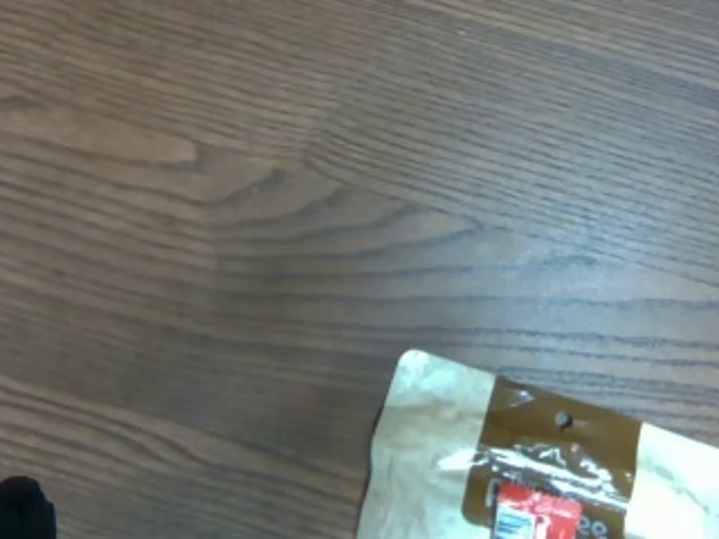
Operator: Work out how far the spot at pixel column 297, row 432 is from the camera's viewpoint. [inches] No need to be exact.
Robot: 13 inches
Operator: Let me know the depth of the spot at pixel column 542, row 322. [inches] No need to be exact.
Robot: 13 inches
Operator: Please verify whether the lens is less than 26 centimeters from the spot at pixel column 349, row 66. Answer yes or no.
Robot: no
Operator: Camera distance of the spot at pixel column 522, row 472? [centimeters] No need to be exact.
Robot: 30 centimeters
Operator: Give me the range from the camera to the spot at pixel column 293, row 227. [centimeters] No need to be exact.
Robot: 33 centimeters
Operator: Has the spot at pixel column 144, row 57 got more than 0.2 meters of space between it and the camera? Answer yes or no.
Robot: yes
